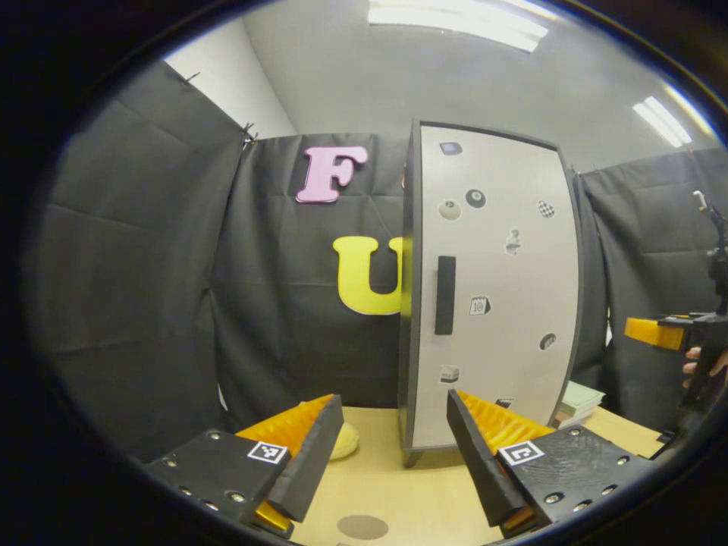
Question: Need depth of point [229, 400] from the camera. In cm, please. Answer in JSON.
Answer: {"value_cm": 82.3}

Question: which one closer to camera, point [292, 334] or point [412, 142]? Answer in JSON.
Answer: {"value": "point [412, 142]"}

Question: In terms of depth, which comes first from the camera: point [494, 292] or point [250, 165]? Answer in JSON.
Answer: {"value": "point [494, 292]"}

Question: How far does the camera sit from point [296, 199], in cm? Answer in JSON.
Answer: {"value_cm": 95.6}

